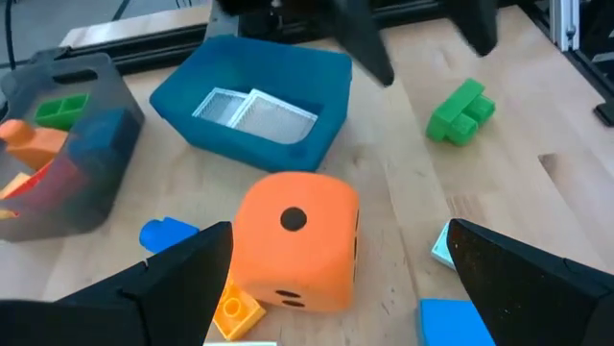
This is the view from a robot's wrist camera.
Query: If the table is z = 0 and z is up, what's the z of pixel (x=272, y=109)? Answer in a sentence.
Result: Its height is 36 mm.
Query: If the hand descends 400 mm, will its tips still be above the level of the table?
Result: No
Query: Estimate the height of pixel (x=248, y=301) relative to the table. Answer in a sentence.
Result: Its height is 20 mm.
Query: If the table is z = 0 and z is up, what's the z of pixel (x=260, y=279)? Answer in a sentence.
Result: It's 70 mm up.
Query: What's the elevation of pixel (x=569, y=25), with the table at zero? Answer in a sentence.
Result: It's 17 mm up.
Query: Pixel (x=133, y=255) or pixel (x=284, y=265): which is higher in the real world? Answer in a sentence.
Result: It's pixel (x=284, y=265).
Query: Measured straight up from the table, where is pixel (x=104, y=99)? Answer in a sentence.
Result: Its height is 65 mm.
